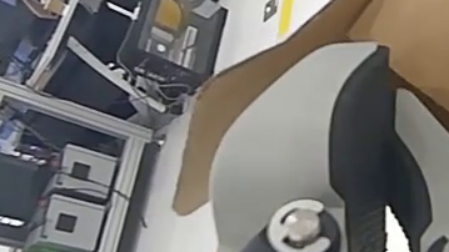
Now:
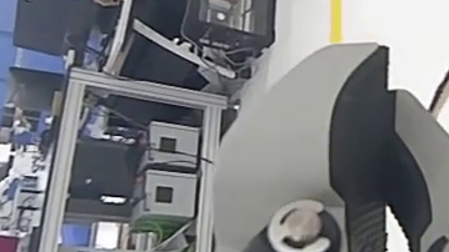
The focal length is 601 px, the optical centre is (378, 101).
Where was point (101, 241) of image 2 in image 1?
out of view
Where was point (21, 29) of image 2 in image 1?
out of view
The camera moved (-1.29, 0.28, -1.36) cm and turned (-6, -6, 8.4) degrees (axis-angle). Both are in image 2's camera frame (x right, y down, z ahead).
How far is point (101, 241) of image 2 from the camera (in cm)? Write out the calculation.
Match in image 1: out of view, so can't triangulate
Estimated depth ≈ 337.5 cm
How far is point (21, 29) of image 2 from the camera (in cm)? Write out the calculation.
Match in image 1: out of view, so can't triangulate
Estimated depth ≈ 301.0 cm
